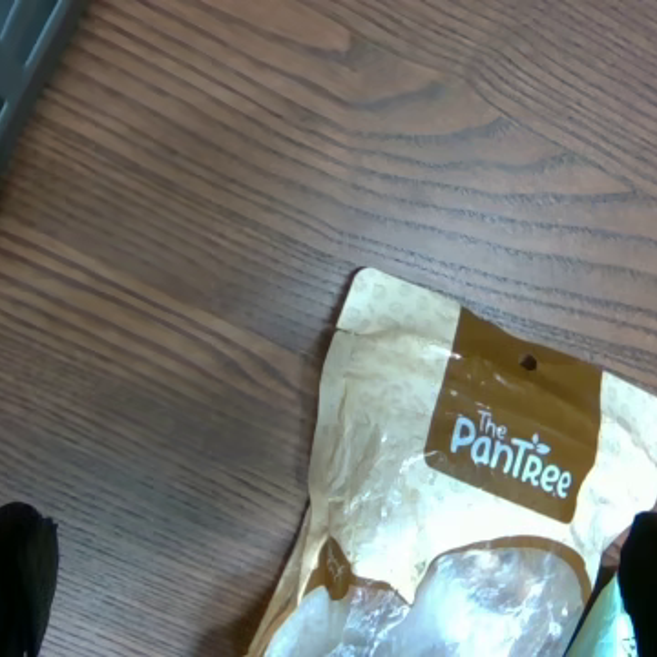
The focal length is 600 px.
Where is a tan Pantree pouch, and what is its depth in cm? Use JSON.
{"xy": [493, 449], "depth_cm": 21.4}
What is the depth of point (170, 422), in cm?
23.4
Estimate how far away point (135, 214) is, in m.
0.226
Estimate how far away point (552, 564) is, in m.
0.223
